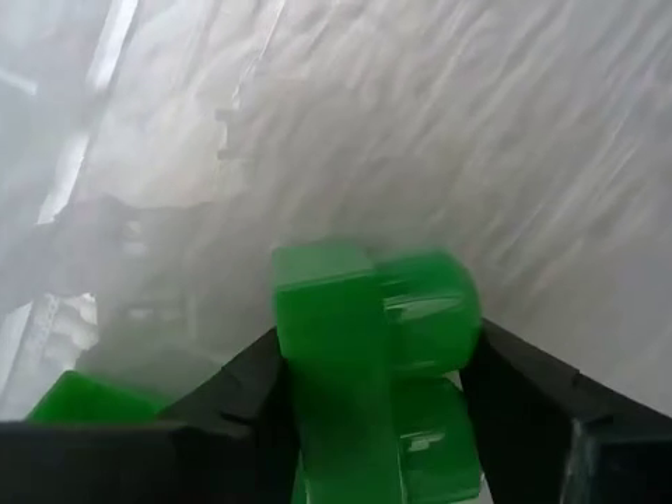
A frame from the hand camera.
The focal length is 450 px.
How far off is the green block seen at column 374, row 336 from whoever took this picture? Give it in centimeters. Approximately 7.9 centimeters.
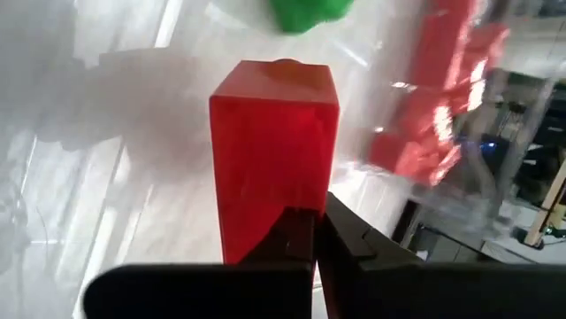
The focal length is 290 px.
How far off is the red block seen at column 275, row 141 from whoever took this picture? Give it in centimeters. Approximately 8.8 centimeters.
